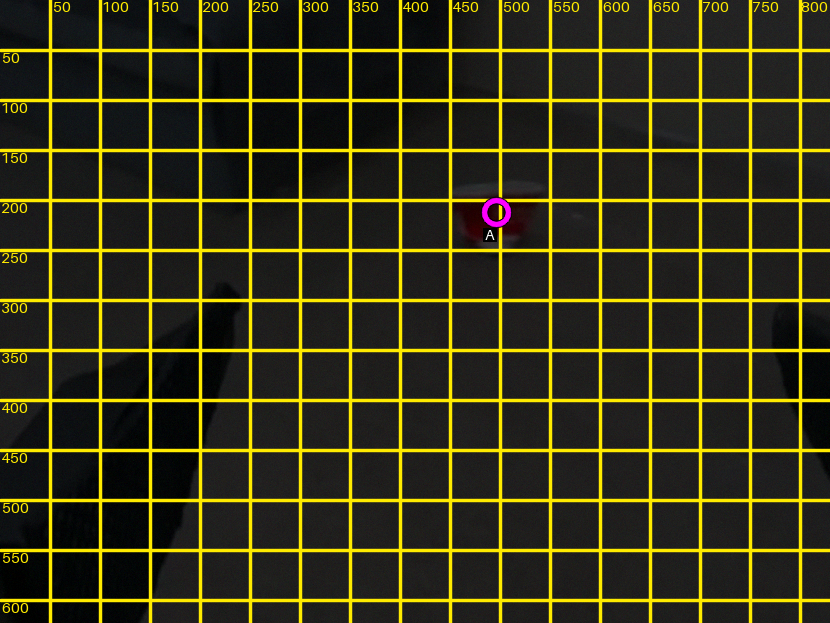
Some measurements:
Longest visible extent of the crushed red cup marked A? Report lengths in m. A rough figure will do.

It's about 0.13 m long.

